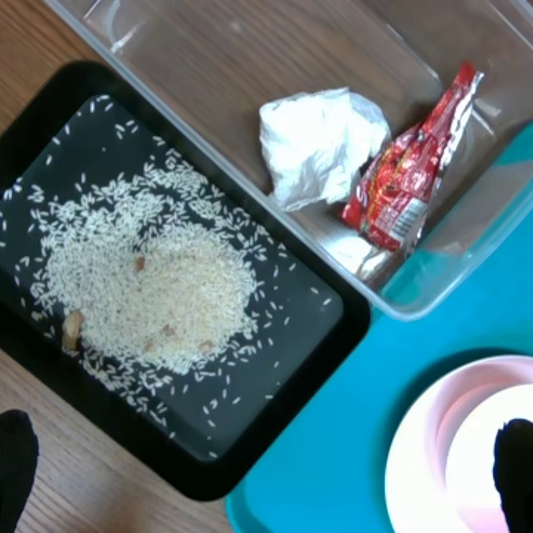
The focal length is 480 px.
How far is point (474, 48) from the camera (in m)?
0.310
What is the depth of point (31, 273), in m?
0.351
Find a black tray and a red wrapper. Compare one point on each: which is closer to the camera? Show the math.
Black tray: at (202, 459), depth ≈ 36.5 cm
Red wrapper: at (387, 208), depth ≈ 32.8 cm
Depths: 32.8 < 36.5
Answer: red wrapper
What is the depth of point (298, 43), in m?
0.357
